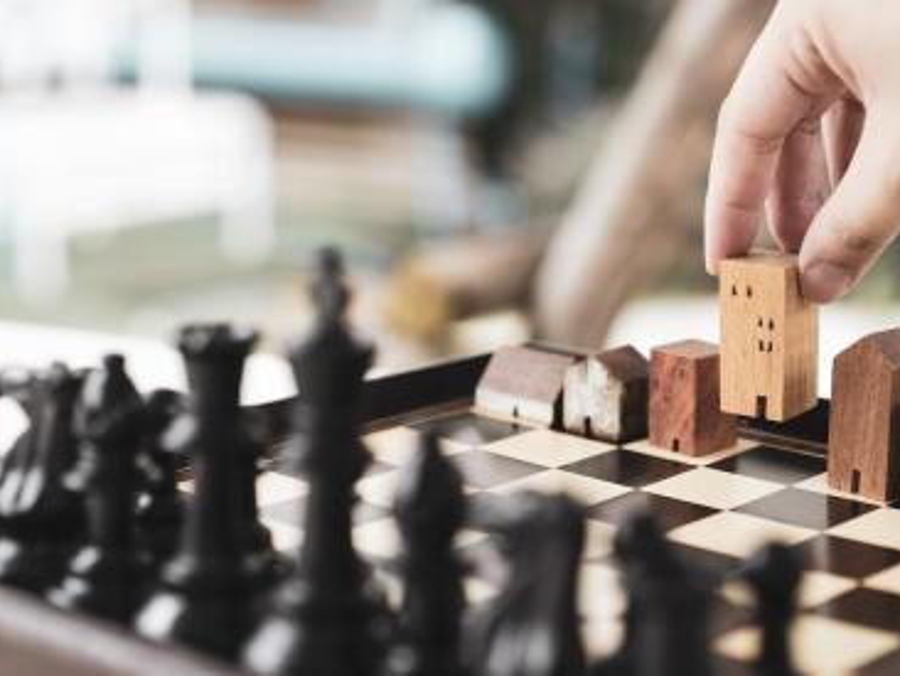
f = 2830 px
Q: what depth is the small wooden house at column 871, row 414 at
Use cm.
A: Roughly 76.8 cm.
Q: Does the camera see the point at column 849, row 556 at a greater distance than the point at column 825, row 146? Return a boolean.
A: false
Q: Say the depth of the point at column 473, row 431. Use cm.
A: It's roughly 83.6 cm from the lens.
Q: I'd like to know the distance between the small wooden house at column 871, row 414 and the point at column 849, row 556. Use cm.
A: About 6.5 cm apart.
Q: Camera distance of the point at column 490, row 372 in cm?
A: About 85.9 cm from the camera.
